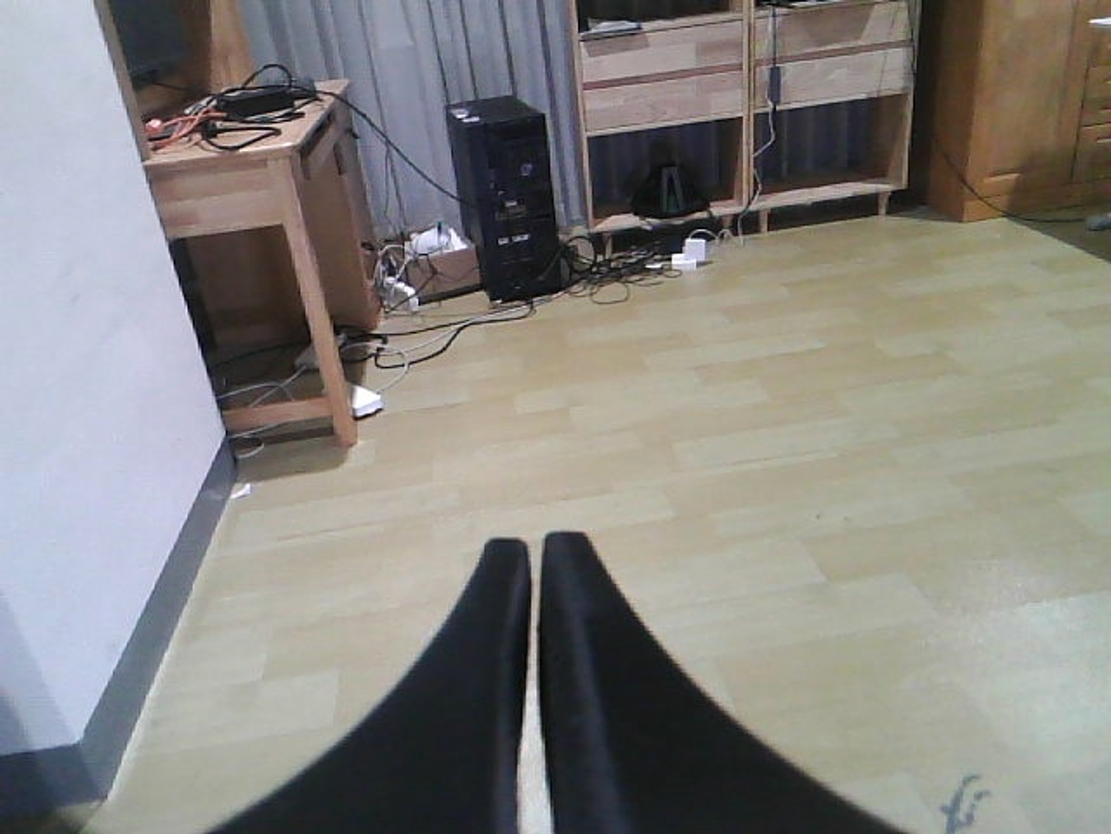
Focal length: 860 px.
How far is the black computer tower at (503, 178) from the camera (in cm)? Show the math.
Real size ≈ 66.9 cm
Opposite edges: (493, 99), (519, 299)
Size in pixels = √((519 − 493)² + (299 − 99)²) = 202 px
Depth = focal length × real size / size in pixels = 860 × 66.9 / 202 = 284.8 cm
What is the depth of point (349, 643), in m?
1.468
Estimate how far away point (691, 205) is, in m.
3.151
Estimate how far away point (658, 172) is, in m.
3.151
